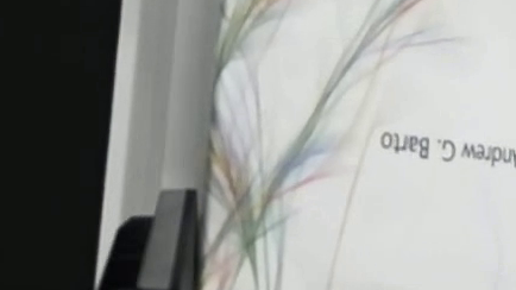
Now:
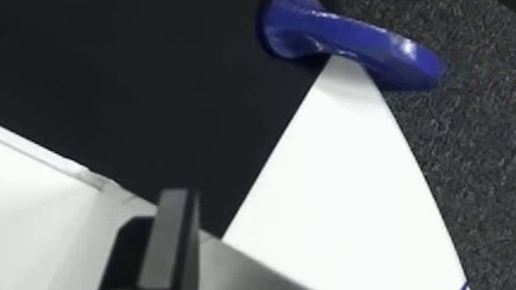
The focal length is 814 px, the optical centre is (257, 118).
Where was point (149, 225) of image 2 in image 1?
on the gripper
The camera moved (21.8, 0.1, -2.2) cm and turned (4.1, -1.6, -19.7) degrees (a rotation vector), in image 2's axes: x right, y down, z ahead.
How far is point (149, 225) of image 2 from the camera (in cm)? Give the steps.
Same point in image 1: it moves with the camera, so can't triangulate
Depth by eye ≈ 14.0 cm
